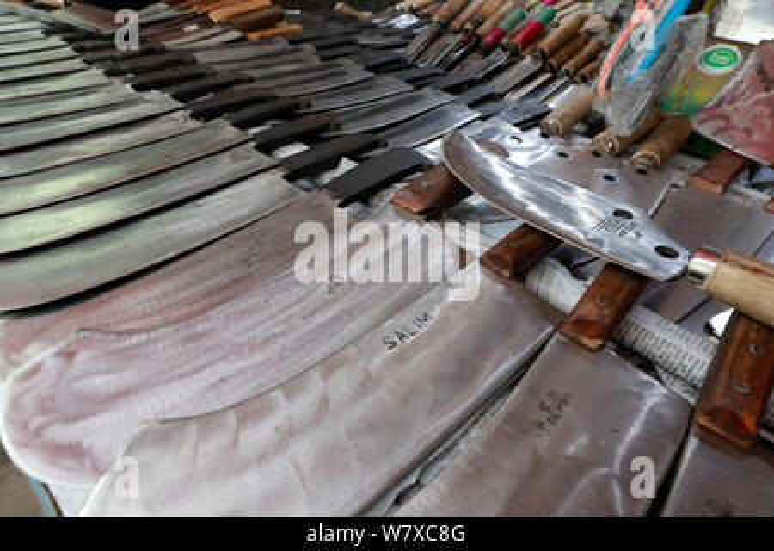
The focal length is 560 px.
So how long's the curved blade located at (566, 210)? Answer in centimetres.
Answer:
about 17.6 cm
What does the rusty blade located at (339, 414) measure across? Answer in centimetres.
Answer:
about 7.3 cm
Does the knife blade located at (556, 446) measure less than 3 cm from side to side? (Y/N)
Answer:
N
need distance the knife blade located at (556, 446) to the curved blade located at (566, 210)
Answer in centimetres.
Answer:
about 16.0 cm
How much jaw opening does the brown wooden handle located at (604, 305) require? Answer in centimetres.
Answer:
about 2.6 cm
